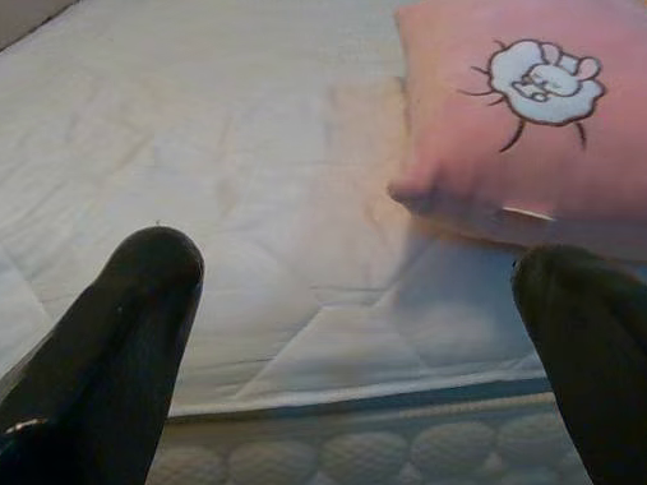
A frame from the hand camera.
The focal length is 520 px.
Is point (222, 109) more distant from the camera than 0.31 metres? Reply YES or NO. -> YES
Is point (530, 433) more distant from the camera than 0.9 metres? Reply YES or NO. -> NO
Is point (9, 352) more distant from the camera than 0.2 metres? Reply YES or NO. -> YES
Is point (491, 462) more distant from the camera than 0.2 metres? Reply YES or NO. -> YES
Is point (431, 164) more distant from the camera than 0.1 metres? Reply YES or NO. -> YES
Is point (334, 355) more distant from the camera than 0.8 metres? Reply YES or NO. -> NO
